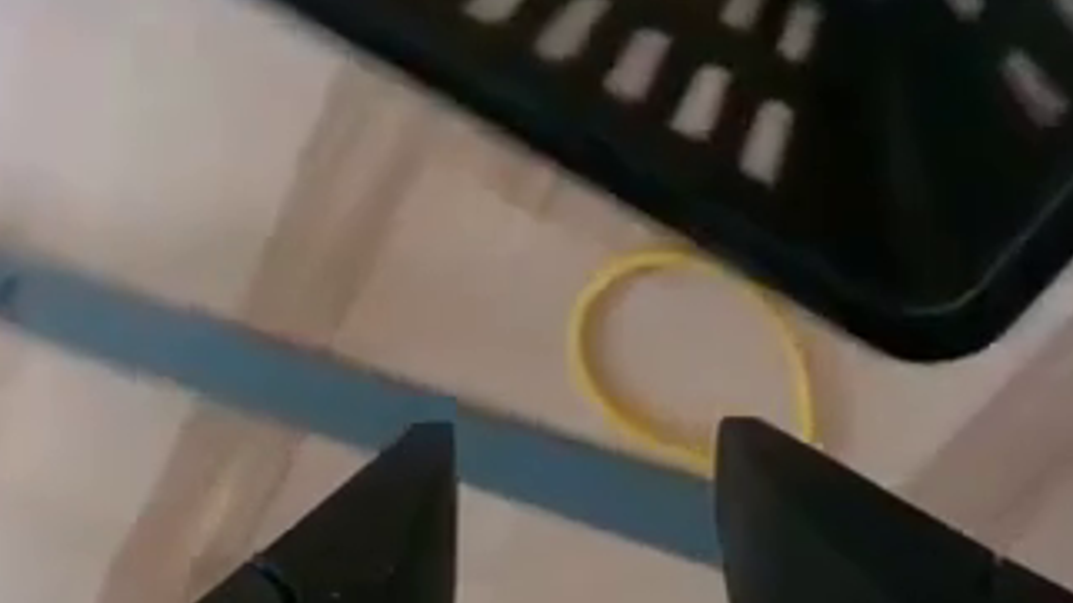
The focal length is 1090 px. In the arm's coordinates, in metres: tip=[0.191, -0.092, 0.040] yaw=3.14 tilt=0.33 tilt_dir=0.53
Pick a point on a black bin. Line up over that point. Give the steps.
Black bin: at (884, 91)
Going straight down, the gripper lands at: (685, 252)
Error right in the image ~ 0.021 m
Error up in the image ~ 0.034 m
Image right, in the arm's axes = (cos(yaw), sin(yaw)) = (cos(3.14), sin(3.14)) = (-1.000, 0.002)
Image up, in the arm's axes = (-sin(yaw), cos(yaw)) = (-0.002, -1.000)
Move = error right * image right + error up * image up = 0.021 * (-1.000, 0.002) + 0.034 * (-0.002, -1.000) = (-0.021, -0.034) m
Goal = tip + move = (0.191, -0.092) + (-0.021, -0.034) = (0.170, -0.126) m
Length of the move = sqrt((-0.021)**2 + (-0.034)**2) = 0.040 m
Lined up before the move (within 0.02 m)? 0.040 >= 0.02, so no
